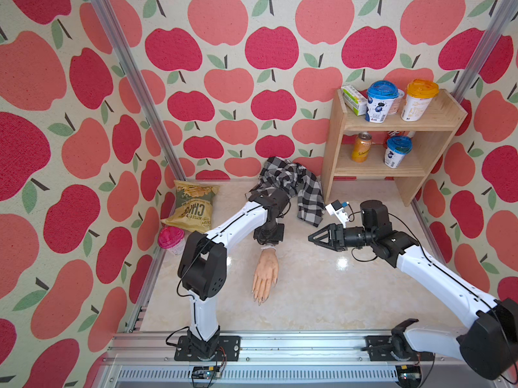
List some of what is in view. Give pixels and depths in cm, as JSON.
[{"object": "green chips bag", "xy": [193, 210], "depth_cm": 101.6}, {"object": "orange soda can", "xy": [362, 145], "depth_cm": 93.1}, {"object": "green white carton box", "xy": [354, 100], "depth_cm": 83.4}, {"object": "wooden two-tier shelf", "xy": [353, 146], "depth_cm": 96.6}, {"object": "small white pink cup", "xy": [394, 110], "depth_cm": 84.0}, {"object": "pink lid container", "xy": [168, 236], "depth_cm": 90.7}]
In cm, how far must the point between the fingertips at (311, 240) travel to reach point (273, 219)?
13.7
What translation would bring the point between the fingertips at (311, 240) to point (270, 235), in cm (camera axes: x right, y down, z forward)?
-12.9, -0.7, 6.0
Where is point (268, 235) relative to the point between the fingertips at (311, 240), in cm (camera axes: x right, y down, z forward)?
-13.6, -0.8, 5.4
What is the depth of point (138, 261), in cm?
90.2
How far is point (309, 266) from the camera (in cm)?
94.4
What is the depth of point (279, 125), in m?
1.037
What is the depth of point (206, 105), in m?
0.967
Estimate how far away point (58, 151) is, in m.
0.568
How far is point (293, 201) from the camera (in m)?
1.149
